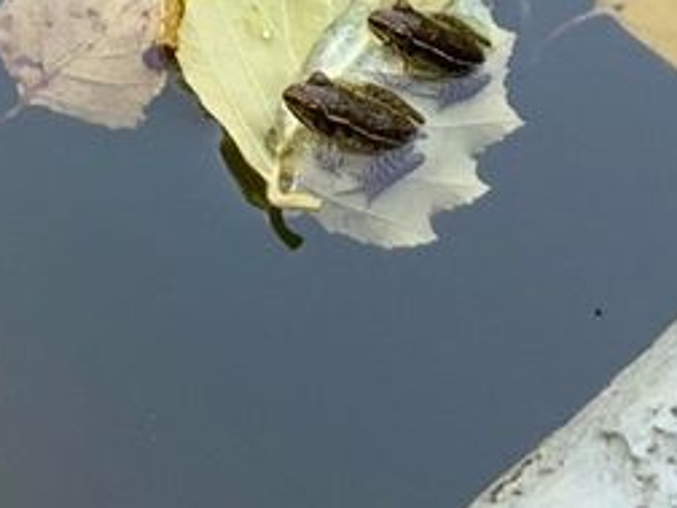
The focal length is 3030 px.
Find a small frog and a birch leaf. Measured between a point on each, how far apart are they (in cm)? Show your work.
Small frog: pixel (353, 114), depth ≈ 34.3 cm
Birch leaf: pixel (326, 30), depth ≈ 35.6 cm
Difference across the image ≈ 1.0 cm
Depth difference = 35.6 − 34.3 = 1.3 cm
Total distance = √(difference across the image² + depth difference²) = √(1.0² + 1.3²) = 1.6 cm
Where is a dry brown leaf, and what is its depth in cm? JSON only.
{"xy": [84, 38], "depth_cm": 34.7}
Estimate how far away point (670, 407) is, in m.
0.302
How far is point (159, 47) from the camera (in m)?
0.352
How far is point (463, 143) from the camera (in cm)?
34.8
